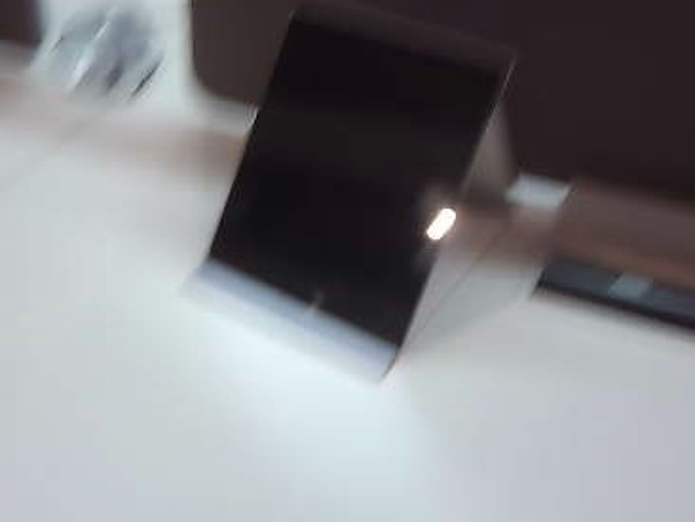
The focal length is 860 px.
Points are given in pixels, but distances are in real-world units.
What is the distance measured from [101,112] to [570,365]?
58.3 cm

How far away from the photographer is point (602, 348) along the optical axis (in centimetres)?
68.7

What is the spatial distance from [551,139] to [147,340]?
395 millimetres

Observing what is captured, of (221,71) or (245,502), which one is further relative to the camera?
(221,71)

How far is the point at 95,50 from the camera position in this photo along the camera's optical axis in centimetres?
98.9

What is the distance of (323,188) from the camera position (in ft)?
2.32

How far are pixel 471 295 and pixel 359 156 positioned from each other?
0.15m

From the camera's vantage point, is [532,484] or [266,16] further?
[266,16]

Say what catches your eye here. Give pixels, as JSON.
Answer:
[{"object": "mirror", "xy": [352, 179]}]

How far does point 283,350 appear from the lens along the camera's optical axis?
670 mm

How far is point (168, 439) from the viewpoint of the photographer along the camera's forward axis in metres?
0.59

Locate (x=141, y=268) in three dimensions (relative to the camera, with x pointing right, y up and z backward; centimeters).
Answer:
(-18.0, -0.7, -74.1)

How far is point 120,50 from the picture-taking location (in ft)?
3.22

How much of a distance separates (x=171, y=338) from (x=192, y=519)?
169 mm

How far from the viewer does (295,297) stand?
708mm

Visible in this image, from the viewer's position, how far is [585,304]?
72.8 centimetres

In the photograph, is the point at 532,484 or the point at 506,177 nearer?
the point at 532,484

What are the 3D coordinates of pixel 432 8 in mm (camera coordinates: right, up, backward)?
(74, 221, -761)
